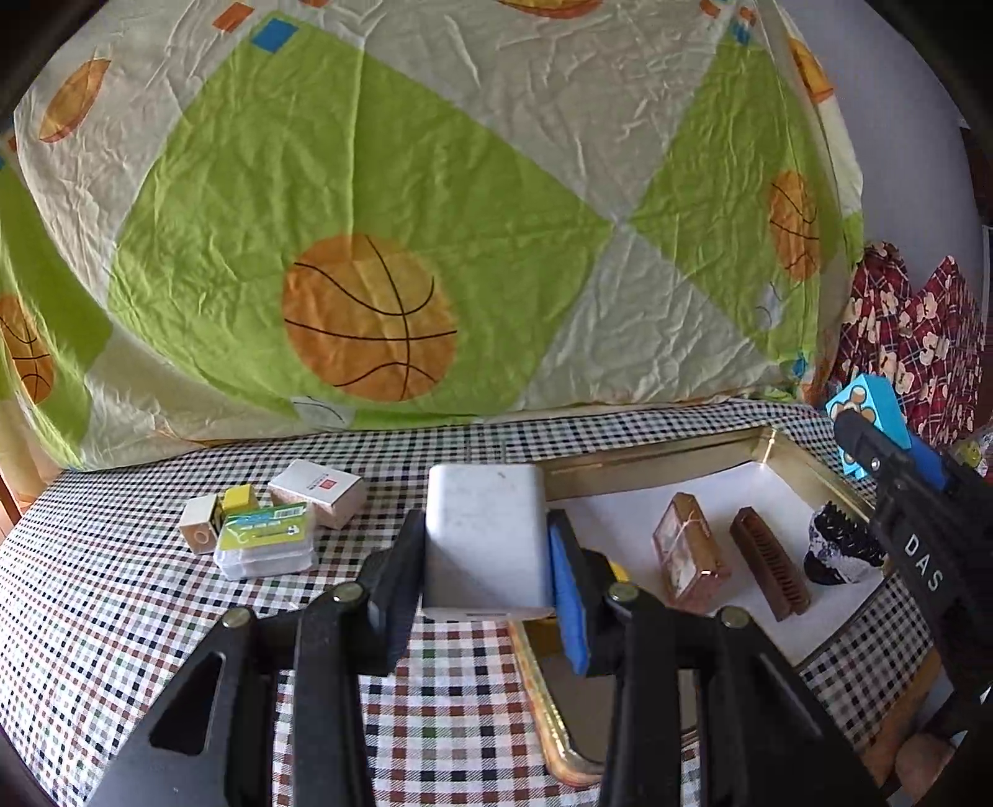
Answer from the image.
Operator: If this photo were flipped top-to-bottom, would the yellow cube located at [239, 500] appear to the right or left of the white charger block located at [488, 562]?
Robot: left
Operator: A vertical line sweeps across the photo from left to right. Which does it reach last, the yellow cube located at [239, 500] or the white charger block located at [488, 562]?
Robot: the white charger block
